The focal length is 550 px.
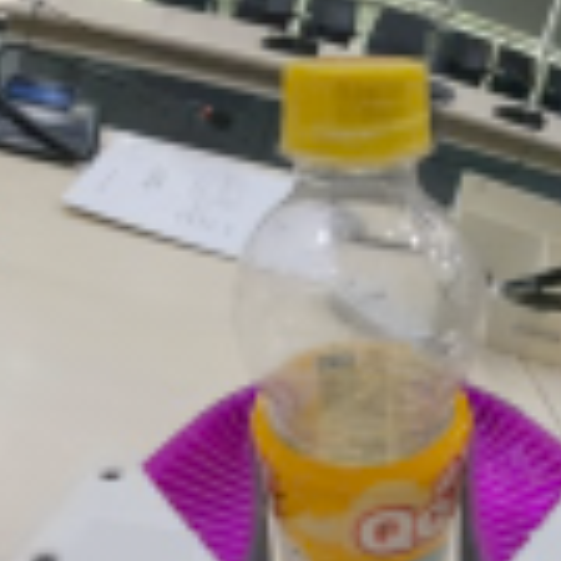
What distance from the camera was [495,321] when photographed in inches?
19.53

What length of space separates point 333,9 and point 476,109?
3276mm

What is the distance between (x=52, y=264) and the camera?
0.458m

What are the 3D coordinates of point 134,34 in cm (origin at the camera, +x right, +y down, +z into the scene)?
(-50.7, -77.9, 161.8)

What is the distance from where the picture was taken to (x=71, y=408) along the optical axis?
1.103 feet

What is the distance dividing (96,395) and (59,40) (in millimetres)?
1654

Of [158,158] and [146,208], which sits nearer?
[146,208]

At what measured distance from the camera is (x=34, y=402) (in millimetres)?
329

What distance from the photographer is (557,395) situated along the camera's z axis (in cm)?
46.0

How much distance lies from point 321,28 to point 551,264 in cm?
466.8

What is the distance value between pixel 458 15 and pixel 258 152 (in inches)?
171.86

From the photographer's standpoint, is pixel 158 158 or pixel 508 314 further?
pixel 158 158

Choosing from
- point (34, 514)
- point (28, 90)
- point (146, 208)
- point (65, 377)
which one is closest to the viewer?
point (34, 514)

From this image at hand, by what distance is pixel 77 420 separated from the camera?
12.96 inches

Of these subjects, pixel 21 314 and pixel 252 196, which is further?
pixel 252 196

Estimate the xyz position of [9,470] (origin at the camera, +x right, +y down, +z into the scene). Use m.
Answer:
(-0.162, 0.119, 0.278)

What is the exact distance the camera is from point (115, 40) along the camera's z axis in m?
1.629

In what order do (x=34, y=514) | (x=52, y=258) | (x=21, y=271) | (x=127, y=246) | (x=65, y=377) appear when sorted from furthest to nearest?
(x=127, y=246)
(x=52, y=258)
(x=21, y=271)
(x=65, y=377)
(x=34, y=514)

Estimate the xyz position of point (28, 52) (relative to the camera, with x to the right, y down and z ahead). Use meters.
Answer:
(-0.898, -0.723, 1.610)

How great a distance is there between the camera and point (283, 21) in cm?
445.8

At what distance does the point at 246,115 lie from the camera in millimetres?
1979

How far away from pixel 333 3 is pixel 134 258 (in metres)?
4.781

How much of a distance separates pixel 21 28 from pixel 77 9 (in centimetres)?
26.2
